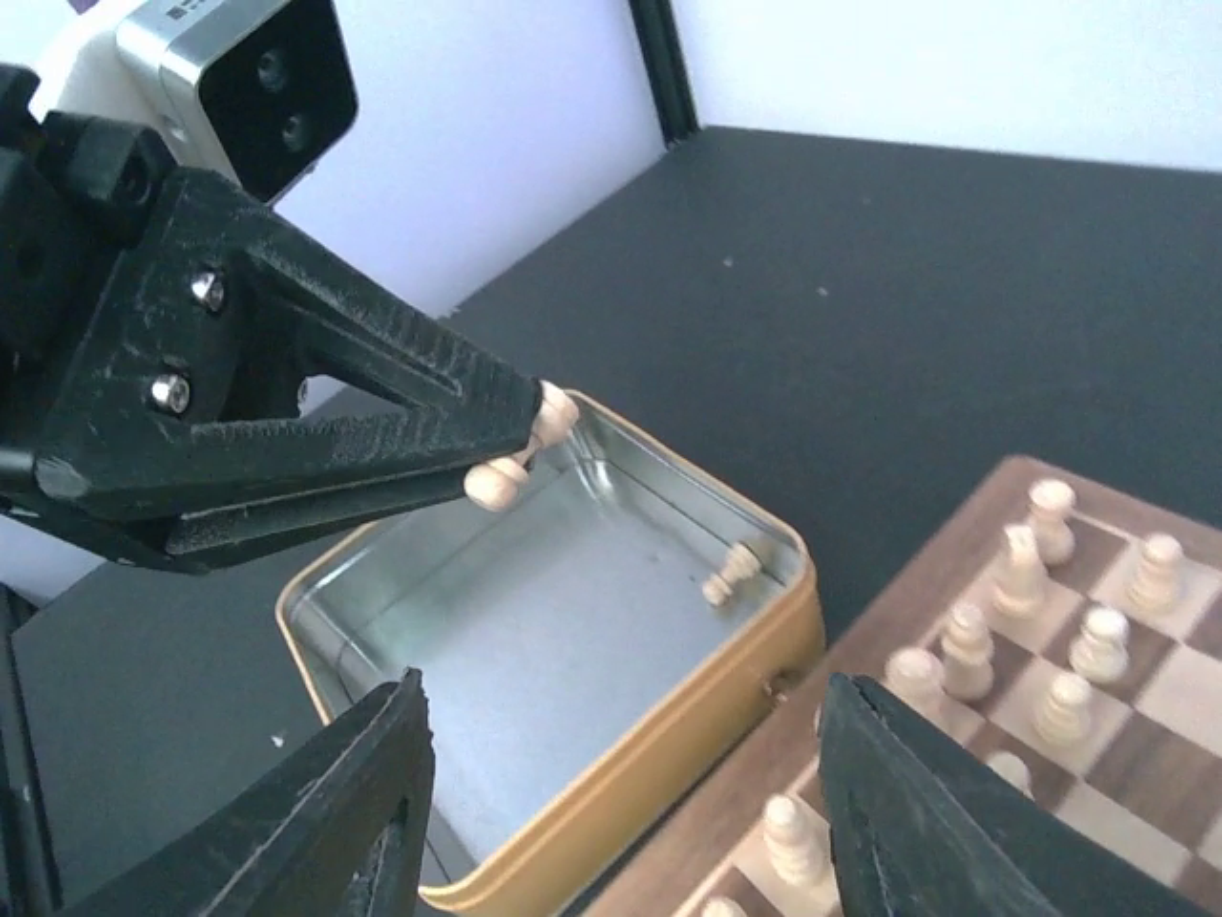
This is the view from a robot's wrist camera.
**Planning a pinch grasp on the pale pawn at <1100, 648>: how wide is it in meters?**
0.016 meters

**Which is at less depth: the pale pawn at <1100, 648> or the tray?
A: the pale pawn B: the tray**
A: the pale pawn

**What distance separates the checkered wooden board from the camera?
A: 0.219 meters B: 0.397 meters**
A: 0.219 meters

